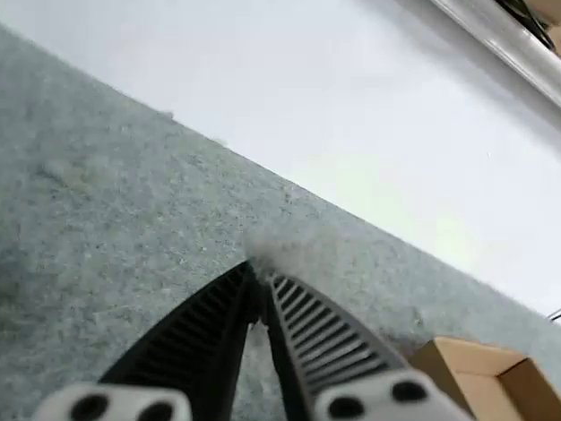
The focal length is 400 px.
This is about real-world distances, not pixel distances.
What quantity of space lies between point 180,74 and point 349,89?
173 millimetres

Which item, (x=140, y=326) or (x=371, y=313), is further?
(x=371, y=313)

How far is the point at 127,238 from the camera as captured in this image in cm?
27.1

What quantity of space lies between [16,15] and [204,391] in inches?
17.05

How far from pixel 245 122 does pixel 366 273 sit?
20.7 cm

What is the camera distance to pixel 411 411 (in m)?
0.066

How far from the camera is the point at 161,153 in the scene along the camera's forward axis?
37.1cm

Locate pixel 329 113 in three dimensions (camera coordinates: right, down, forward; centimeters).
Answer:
(5.3, -10.5, 43.5)

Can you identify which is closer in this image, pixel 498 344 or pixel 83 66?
pixel 83 66

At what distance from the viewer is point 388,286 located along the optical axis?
1.399 ft

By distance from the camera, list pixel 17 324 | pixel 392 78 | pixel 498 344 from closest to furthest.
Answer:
pixel 17 324 < pixel 392 78 < pixel 498 344

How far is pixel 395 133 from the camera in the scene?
1.477 feet

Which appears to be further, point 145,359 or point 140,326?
point 140,326

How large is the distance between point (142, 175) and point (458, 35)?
321 mm

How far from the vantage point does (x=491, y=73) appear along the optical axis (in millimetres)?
412

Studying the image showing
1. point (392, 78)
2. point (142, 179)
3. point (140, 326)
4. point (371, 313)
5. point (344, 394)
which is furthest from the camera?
point (392, 78)

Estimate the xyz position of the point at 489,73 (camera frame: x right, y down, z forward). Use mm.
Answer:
(212, -139, 413)

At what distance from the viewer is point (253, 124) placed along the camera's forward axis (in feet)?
1.442

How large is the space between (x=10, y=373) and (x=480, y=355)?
353 millimetres

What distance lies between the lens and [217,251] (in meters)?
0.313

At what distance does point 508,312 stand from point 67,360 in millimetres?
563

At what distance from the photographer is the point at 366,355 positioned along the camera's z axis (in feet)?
0.268

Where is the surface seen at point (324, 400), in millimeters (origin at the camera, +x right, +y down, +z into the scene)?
(8, 33, 70)
